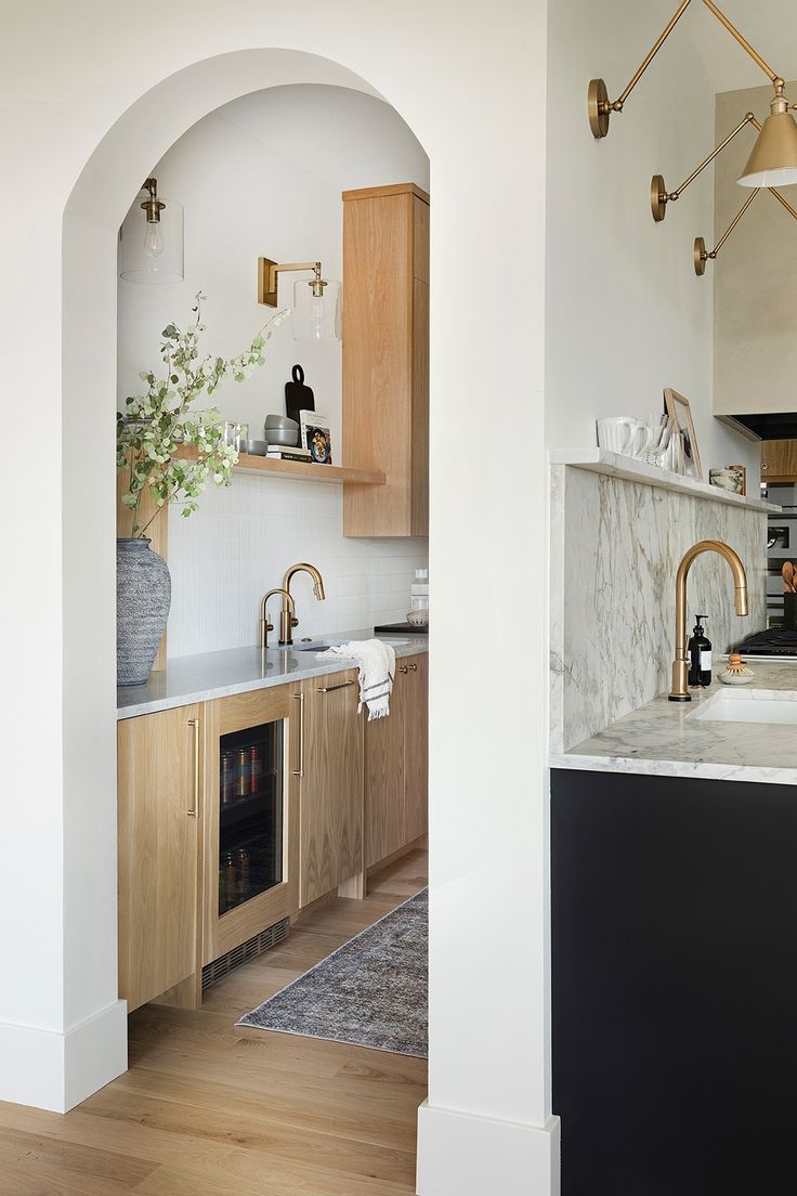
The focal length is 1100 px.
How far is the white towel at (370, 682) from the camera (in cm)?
394.3
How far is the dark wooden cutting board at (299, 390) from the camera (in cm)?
448.0
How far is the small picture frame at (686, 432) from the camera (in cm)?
347.5
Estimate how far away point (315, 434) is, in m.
4.520
